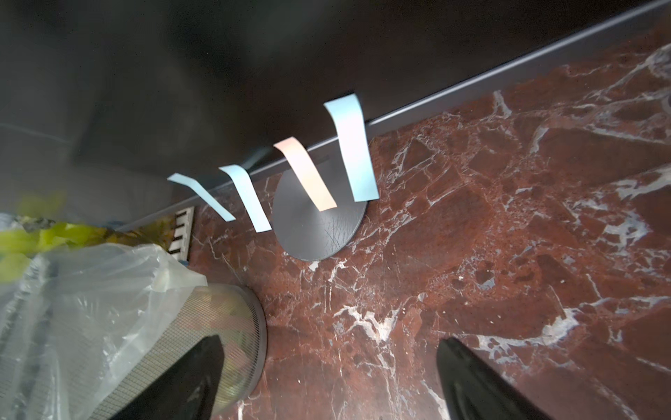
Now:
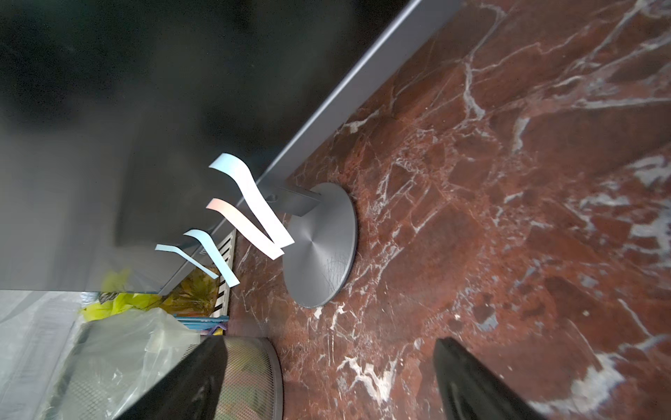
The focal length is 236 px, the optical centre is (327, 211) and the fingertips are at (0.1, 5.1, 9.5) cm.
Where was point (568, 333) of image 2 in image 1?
[547, 294]
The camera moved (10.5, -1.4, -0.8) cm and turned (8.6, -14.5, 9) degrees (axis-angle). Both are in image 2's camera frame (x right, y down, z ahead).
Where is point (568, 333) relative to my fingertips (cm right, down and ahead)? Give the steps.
In image 1: (547, 294)
Lens distortion: small
With the camera's turn undone = (547, 294) rotated by (-8.6, 14.5, -9) degrees = (745, 319)
Shift in x = 745 - 568 = 177 px
Pixels from centre = 745 - 327 = 418 px
Depth = (focal length · move right - pixels from centre · move ahead) / shift = (236 · 10.5 - 418 · (-0.8)) / 177 = (2478 - (-334.4)) / 177 = 2812.4 / 177 = 15.9 cm
Right of the camera ≈ 16.3 cm
Down from the camera ≈ 7.7 cm
Offset = (right, down, depth) - fingertips = (16.3, 7.7, 15.9) - (0.1, 5.1, 9.5) = (16.2, 2.6, 6.4) cm
Is that point where the fingertips would close? no
